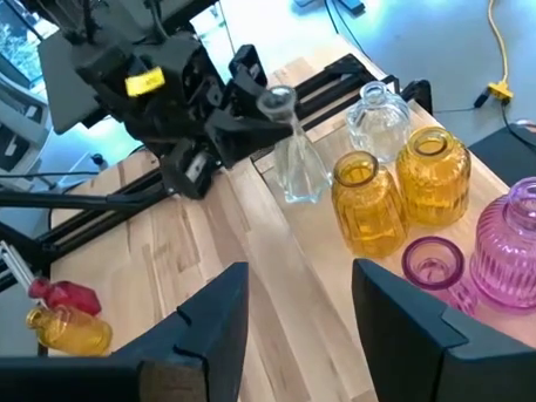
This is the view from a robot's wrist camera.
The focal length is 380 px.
Q1. Do you need to move left to be aligned with the tall pink vase at pixel column 530, row 232? (yes/no)
A1. No

Q2. Measure the gap from the fingertips to the yellow vase at pixel column 434, row 162. Roughly is fine.
A2. Roughly 245 mm

Q3. How far forward along the gripper's pointing direction does the tall pink vase at pixel column 530, row 232 sit relative to the gripper's fingertips? Roughly is fine.
A3. Roughly 120 mm

